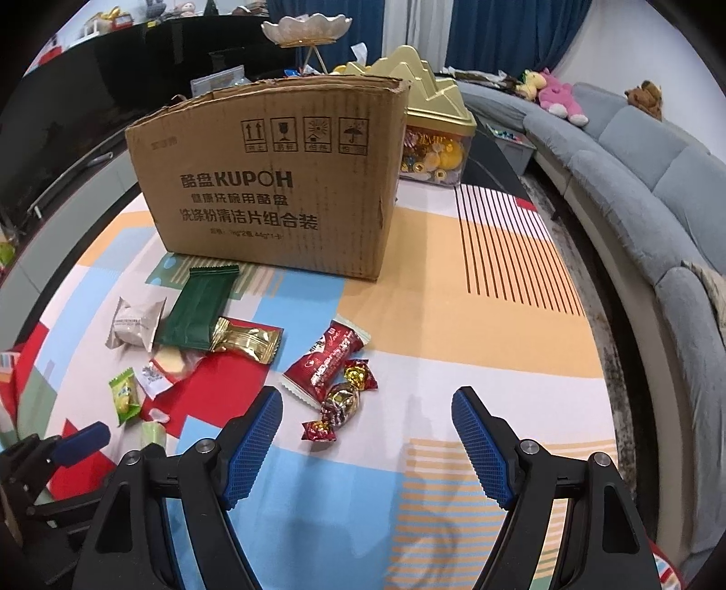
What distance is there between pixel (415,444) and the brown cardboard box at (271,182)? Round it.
Best guess: 20 centimeters.
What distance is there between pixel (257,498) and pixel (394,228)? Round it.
Best guess: 27 centimeters.
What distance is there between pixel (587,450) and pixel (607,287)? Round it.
Best guess: 108 centimeters.
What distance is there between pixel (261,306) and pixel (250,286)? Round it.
Best guess: 3 centimeters.
